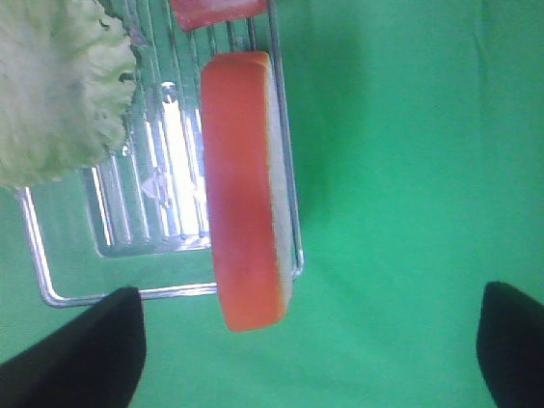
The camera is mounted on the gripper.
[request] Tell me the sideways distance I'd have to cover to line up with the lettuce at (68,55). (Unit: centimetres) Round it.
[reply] Left by 12 cm.
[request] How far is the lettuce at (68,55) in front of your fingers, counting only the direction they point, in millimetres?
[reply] Approx. 169 mm.
